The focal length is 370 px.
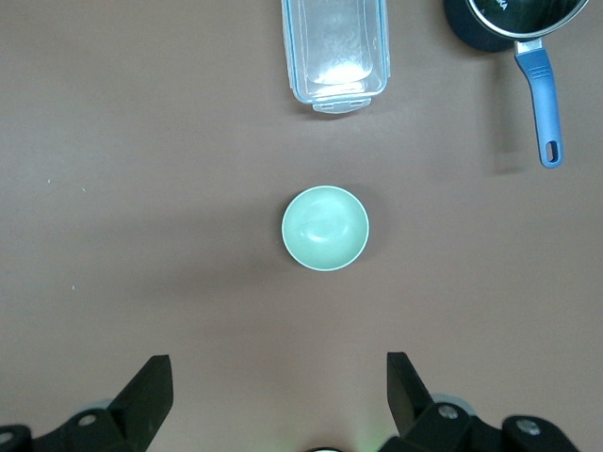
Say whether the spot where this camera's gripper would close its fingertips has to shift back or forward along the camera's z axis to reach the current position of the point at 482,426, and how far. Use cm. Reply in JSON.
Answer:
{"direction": "back", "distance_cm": 5.8}

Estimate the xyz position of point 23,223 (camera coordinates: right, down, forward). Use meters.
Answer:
(-0.485, -0.007, 0.624)

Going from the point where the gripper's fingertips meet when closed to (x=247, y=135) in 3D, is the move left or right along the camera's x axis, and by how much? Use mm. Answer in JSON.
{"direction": "left", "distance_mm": 81}

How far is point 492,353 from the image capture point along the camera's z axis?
2.127ft

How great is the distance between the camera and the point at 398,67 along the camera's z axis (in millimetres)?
564

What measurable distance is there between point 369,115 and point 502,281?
36.4 centimetres

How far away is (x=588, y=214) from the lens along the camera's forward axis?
602mm

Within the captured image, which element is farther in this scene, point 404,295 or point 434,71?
point 404,295

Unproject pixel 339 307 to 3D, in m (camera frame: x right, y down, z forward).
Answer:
(0.062, 0.140, 0.637)

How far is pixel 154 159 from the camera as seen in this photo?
0.60 meters

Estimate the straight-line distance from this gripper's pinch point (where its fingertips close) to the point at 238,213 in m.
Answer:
0.47

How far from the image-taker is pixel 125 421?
0.372 ft

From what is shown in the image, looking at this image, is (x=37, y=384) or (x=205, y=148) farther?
(x=37, y=384)

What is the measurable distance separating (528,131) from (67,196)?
768mm

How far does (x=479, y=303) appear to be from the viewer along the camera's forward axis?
0.63 m

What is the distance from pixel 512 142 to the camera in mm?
582

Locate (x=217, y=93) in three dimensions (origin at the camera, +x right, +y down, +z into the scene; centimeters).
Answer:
(-13.7, -21.2, 57.6)

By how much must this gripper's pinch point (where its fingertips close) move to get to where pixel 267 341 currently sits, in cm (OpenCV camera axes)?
(-5.5, 14.4, 48.8)

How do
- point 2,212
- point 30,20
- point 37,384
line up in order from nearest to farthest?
point 30,20 < point 2,212 < point 37,384

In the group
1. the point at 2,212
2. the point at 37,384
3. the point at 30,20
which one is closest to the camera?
the point at 30,20

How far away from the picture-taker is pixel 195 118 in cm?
58.4

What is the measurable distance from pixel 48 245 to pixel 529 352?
2.863ft

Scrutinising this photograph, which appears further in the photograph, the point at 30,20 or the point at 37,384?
the point at 37,384

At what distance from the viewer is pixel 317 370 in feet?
2.15

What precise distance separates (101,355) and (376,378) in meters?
0.51

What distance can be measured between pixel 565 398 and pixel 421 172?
500 mm

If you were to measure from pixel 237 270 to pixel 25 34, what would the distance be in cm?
49.8
